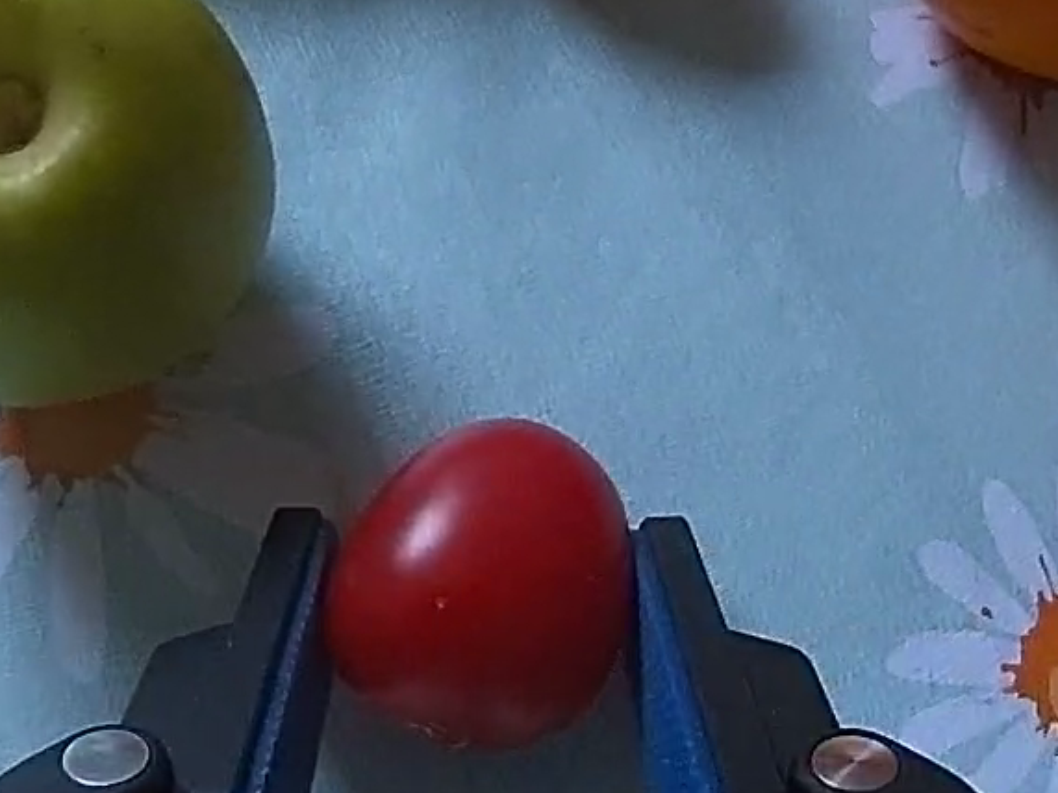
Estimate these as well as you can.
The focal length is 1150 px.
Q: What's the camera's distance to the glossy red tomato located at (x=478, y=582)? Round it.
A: Approximately 10 cm
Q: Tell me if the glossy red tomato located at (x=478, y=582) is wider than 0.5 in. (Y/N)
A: Y
